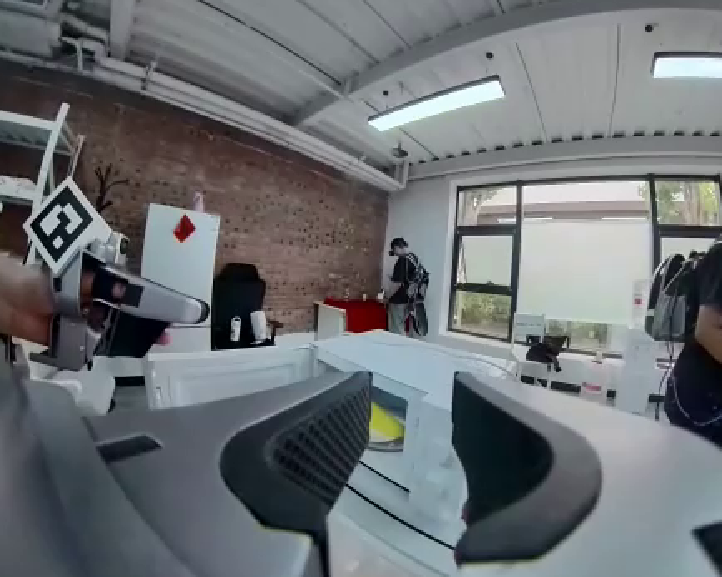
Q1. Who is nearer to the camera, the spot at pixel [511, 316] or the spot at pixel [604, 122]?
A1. spot at pixel [604, 122]

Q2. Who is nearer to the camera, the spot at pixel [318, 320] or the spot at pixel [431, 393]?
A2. spot at pixel [431, 393]

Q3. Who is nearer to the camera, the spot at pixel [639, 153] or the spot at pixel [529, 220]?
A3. spot at pixel [639, 153]

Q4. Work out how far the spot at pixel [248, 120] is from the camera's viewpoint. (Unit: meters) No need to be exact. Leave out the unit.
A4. 2.1

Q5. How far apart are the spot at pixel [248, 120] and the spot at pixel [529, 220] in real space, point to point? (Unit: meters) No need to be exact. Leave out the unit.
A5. 3.4

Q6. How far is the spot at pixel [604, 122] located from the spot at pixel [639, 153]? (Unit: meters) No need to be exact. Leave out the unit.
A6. 0.6

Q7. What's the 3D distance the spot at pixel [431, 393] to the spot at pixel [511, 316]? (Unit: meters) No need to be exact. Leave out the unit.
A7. 3.0

